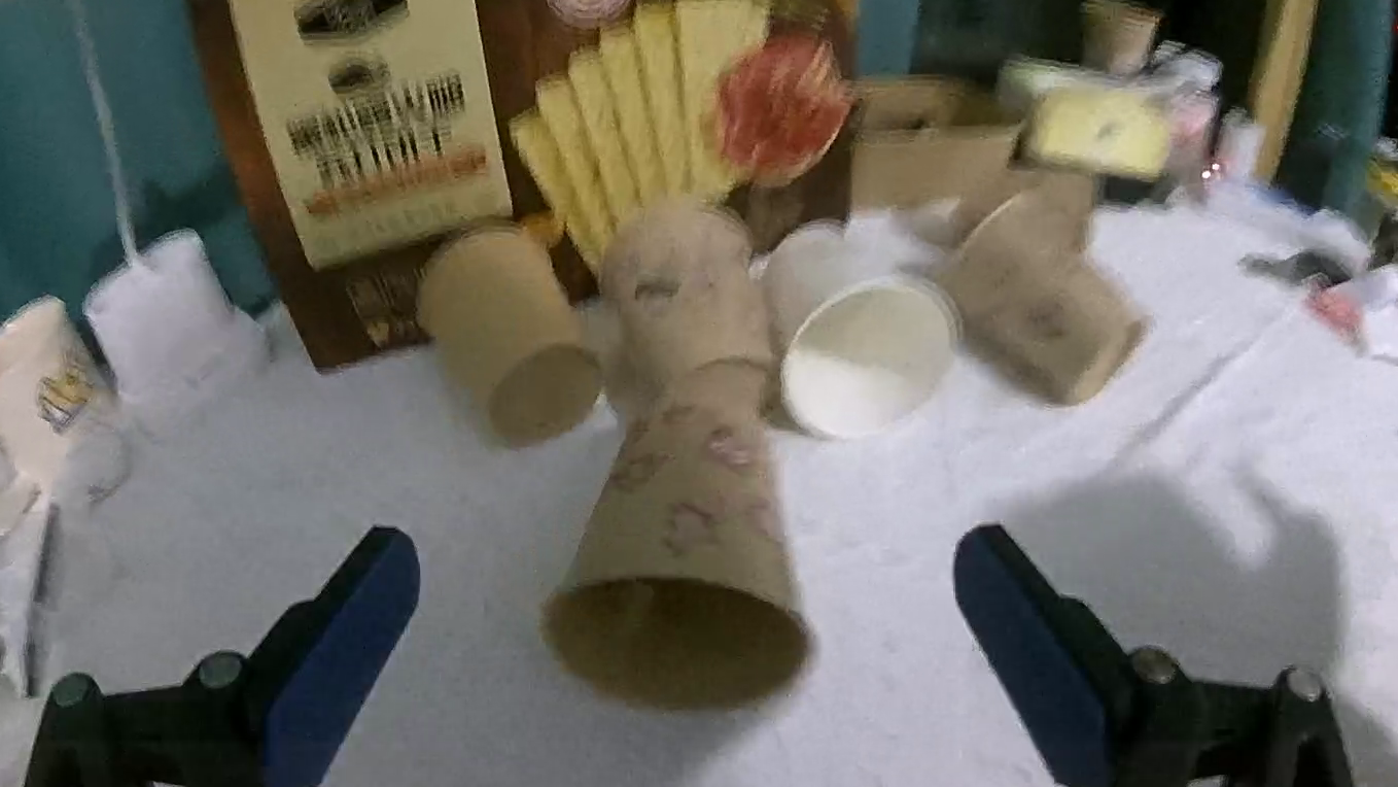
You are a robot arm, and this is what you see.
<question>Seen from the wrist camera, is moving the white desk lamp toward the brown paper cup at pixel (494, 308) a move to the right or to the left?
[1] left
[2] right</question>
<answer>2</answer>
<question>Which side of the image would the white cup at pixel (866, 336) move toward on its way to the brown paper cup at pixel (494, 308), the left or the right?
[1] left
[2] right</question>
<answer>1</answer>
<question>Given a maximum jaw aperture of 3 cm, is the brown paper cup at pixel (494, 308) too wide to be grasped between the jaws?
[1] Yes
[2] No</question>
<answer>1</answer>
